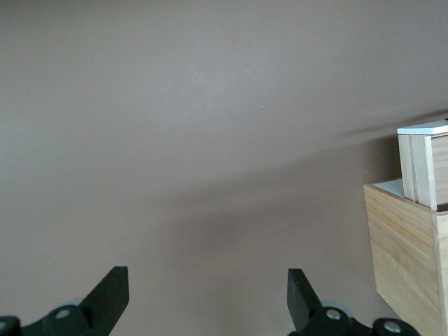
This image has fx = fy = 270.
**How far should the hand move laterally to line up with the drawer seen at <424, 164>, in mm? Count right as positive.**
+305

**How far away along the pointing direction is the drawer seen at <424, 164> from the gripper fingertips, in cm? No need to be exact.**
24

